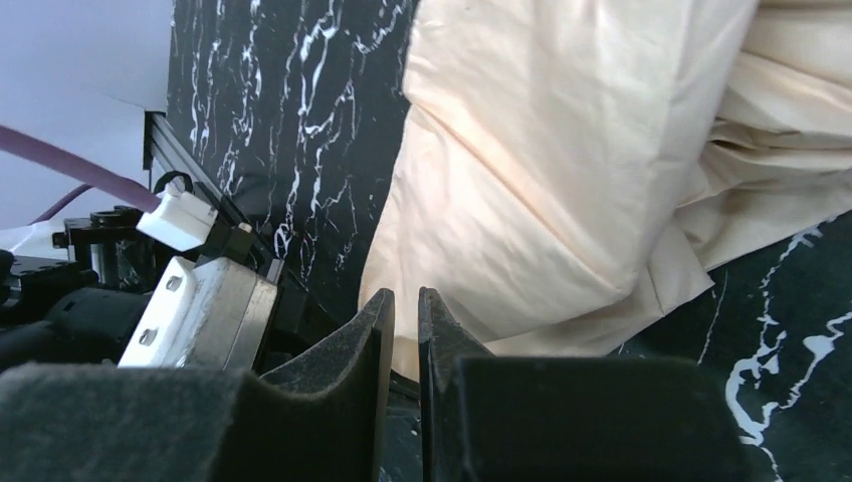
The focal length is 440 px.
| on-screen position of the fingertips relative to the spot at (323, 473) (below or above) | Above |
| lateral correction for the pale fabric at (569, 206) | Right |
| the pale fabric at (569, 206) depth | 0.140 m |
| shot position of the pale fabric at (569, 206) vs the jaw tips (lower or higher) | Higher |
